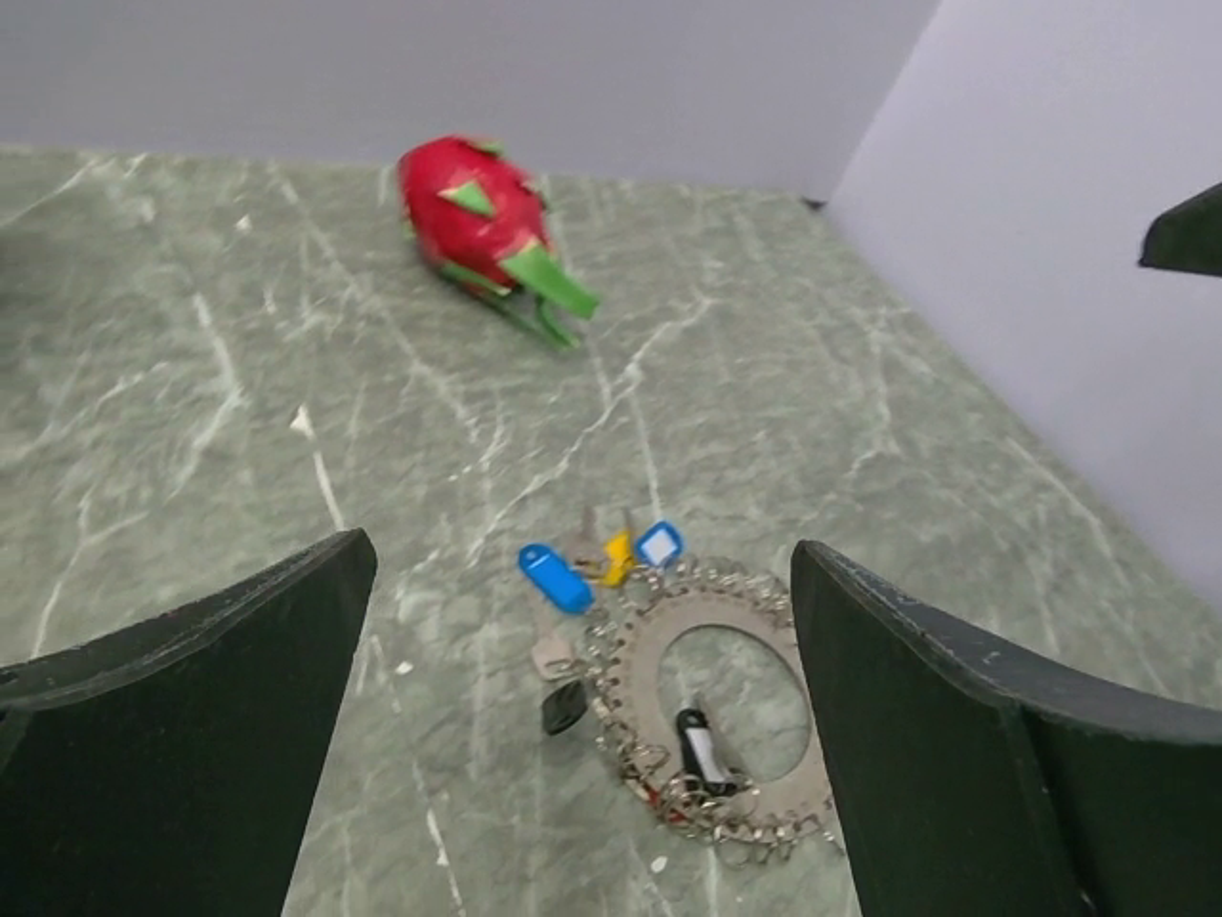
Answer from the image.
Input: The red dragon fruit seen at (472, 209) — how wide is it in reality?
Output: 8.0 centimetres
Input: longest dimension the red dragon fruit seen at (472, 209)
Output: 14.8 centimetres
